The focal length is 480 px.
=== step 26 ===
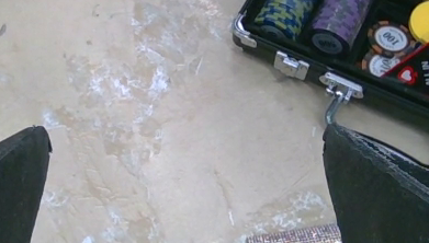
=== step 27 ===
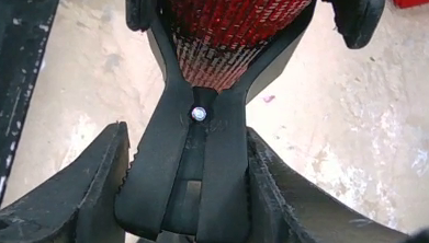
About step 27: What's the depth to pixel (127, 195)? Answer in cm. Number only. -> 11.2
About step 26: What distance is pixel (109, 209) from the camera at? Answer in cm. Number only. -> 38.1
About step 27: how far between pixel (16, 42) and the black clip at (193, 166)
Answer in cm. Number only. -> 40.2
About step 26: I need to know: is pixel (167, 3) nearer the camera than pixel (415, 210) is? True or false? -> false
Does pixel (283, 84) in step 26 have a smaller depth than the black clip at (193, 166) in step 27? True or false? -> false
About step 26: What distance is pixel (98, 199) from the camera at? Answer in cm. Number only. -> 38.4
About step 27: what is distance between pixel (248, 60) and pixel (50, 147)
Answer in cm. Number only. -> 32.3
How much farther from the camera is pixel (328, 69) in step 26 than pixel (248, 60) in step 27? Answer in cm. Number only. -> 25.2
